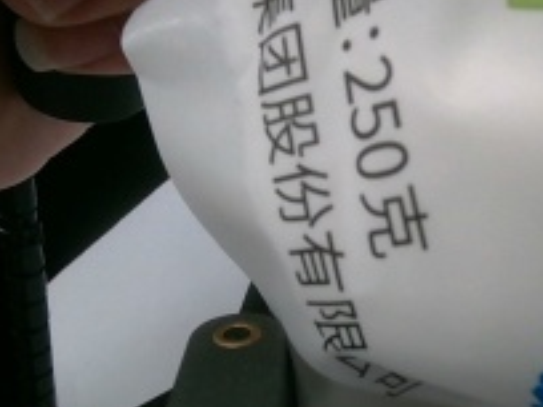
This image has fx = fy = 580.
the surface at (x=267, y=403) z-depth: 6.8 centimeters
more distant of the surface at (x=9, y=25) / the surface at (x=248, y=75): The surface at (x=9, y=25)
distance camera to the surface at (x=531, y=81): 4.4 centimeters
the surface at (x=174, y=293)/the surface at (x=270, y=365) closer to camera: The surface at (x=270, y=365)
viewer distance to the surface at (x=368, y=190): 5.4 centimeters
